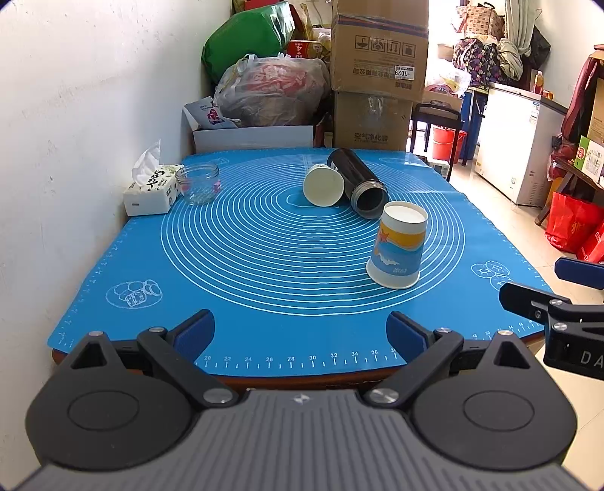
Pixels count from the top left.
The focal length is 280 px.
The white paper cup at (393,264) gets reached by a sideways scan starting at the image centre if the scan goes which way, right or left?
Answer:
Right.
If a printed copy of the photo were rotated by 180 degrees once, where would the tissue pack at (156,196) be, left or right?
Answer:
Right.
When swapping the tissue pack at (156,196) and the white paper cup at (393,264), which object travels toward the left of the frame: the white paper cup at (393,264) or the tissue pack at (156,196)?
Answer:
The white paper cup.
